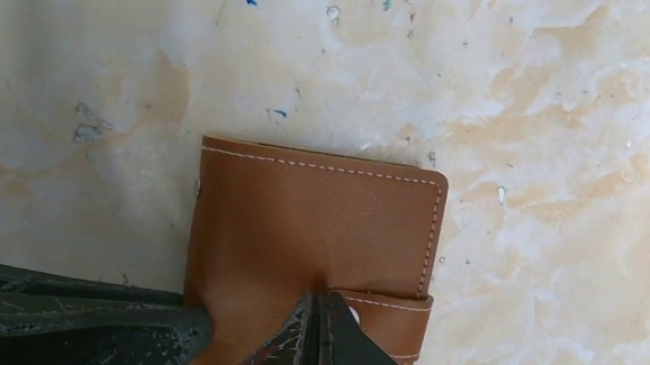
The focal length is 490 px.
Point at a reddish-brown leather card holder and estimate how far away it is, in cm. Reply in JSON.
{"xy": [316, 221], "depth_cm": 15.6}
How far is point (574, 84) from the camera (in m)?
0.172
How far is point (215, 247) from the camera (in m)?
0.155
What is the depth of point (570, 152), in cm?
17.8
